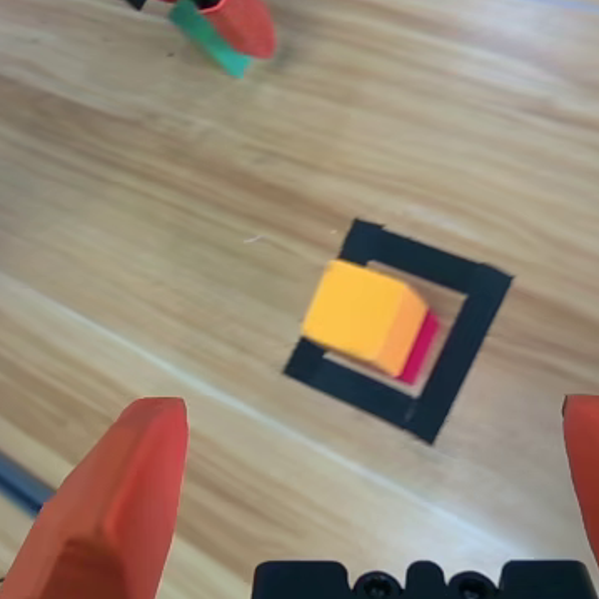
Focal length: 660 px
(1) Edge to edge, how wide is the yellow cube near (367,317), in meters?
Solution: 0.053 meters
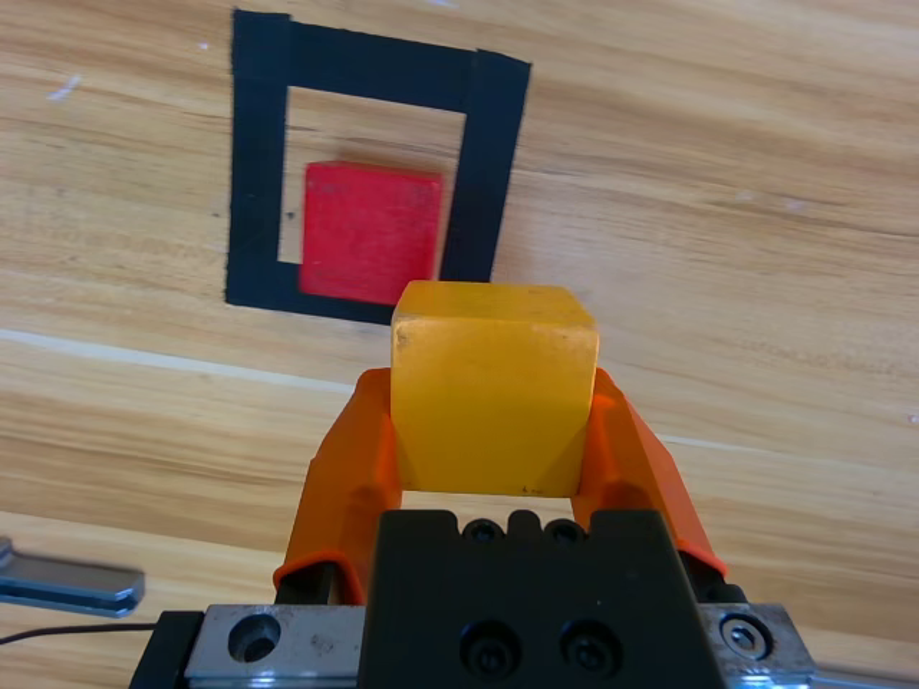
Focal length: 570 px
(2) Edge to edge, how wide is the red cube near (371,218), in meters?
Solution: 0.044 meters
